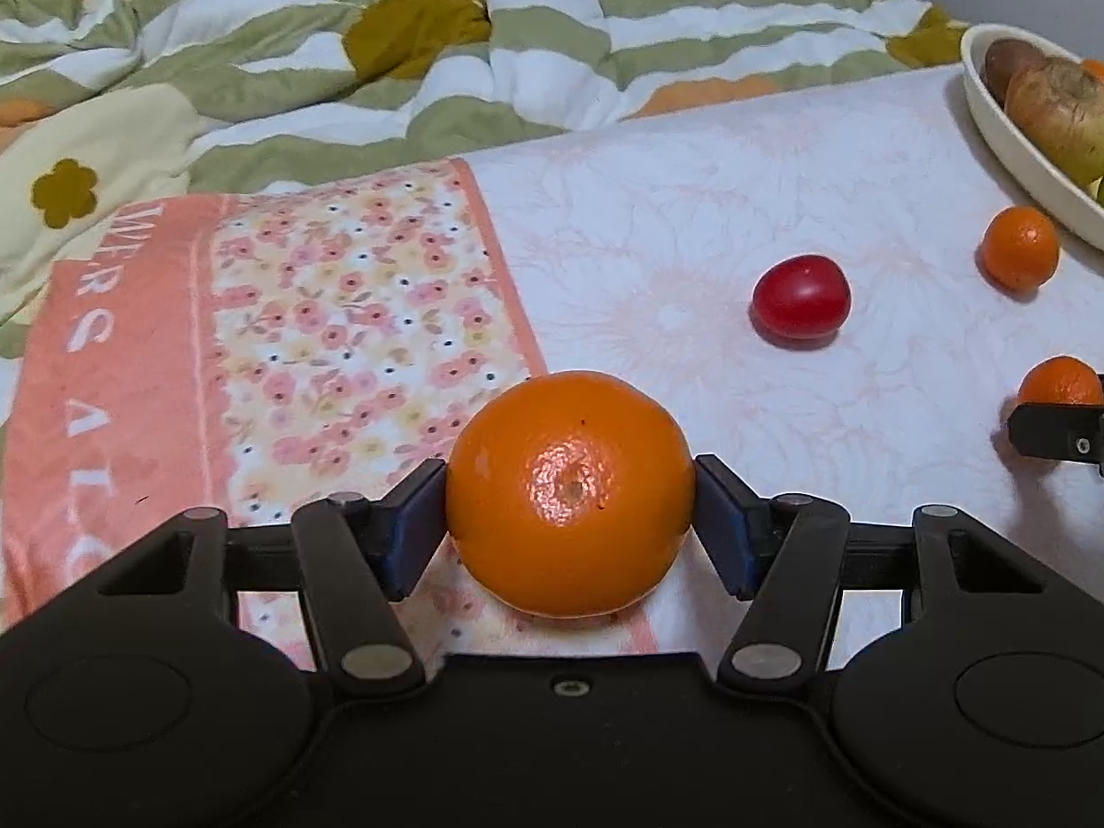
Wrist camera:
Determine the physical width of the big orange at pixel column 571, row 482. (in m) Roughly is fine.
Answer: 0.05 meters
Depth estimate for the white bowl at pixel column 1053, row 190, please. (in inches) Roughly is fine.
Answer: 10 inches
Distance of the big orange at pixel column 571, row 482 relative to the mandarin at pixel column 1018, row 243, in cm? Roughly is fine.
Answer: 22 centimeters
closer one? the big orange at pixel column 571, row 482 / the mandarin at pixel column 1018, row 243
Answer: the big orange
